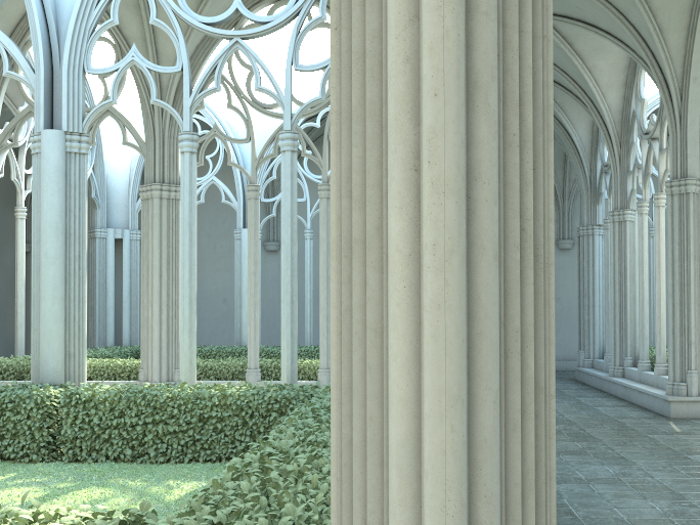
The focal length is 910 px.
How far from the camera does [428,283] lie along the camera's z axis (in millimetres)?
2572

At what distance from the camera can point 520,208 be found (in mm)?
2769

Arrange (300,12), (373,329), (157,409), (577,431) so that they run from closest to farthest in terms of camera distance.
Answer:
(373,329) → (157,409) → (300,12) → (577,431)

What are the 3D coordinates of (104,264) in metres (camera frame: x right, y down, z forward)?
(-6.51, 0.06, 24.30)

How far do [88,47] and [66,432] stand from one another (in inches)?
191

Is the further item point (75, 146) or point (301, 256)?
point (301, 256)

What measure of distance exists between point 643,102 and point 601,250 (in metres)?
5.62

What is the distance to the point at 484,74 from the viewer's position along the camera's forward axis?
105 inches

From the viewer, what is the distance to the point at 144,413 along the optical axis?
10440 millimetres

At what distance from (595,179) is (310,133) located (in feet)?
29.0

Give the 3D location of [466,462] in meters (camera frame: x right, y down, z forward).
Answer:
(0.33, 0.57, 2.56)

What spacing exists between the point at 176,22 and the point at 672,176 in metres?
8.92

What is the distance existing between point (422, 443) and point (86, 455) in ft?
27.9

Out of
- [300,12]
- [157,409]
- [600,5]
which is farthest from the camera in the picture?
[600,5]

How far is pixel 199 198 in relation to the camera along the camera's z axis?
2916cm

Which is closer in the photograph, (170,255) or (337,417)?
(337,417)

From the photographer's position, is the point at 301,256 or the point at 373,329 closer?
the point at 373,329

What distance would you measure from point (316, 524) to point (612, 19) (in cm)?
1449

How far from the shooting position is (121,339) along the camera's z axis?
982 inches

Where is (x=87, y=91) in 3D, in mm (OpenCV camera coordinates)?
(-6658, -4329, 23376)

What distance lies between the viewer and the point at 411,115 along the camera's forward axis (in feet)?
8.77

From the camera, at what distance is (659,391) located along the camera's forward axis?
16.2 meters

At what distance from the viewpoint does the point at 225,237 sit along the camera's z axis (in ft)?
95.2
